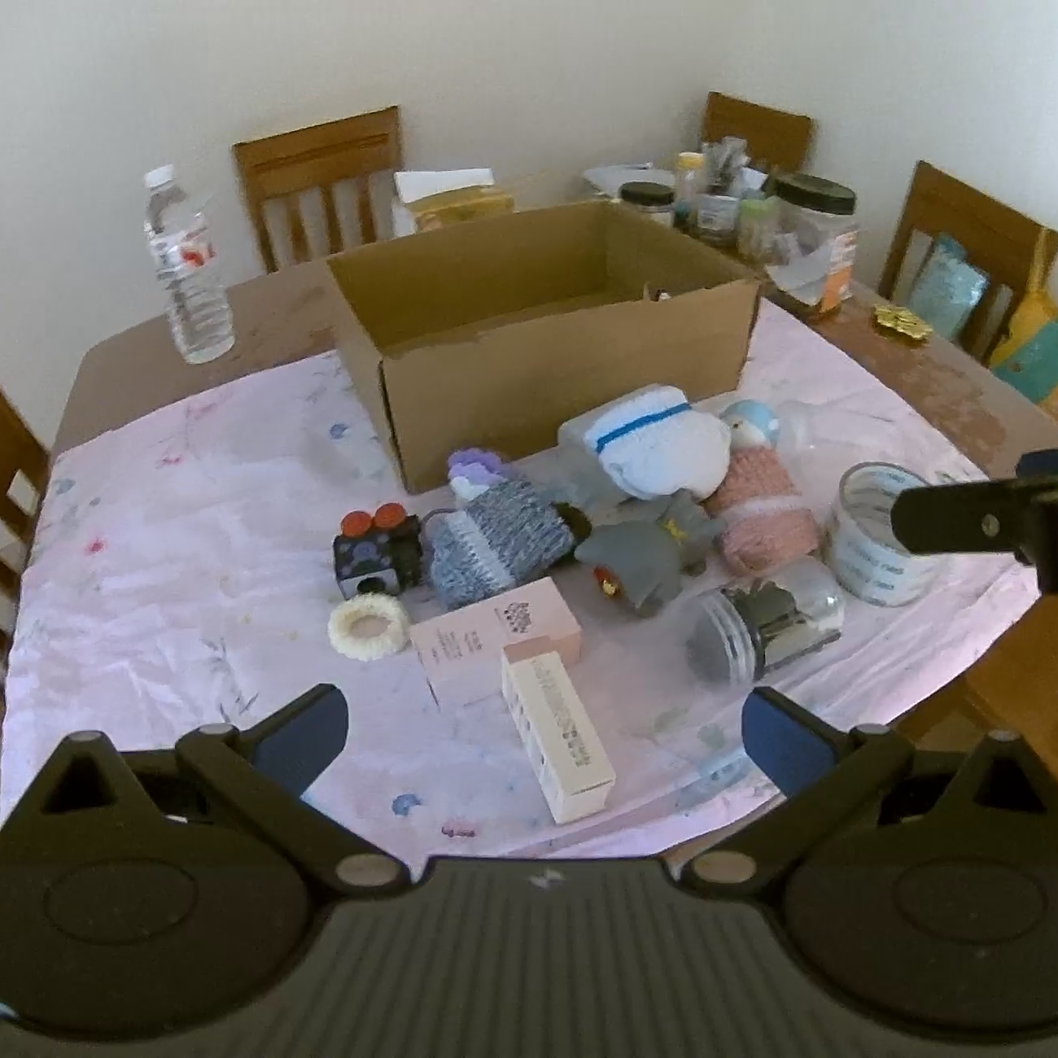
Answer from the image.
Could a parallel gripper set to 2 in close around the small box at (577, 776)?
yes
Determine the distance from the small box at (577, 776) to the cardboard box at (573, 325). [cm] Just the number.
25.3
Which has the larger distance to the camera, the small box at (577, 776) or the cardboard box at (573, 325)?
cardboard box
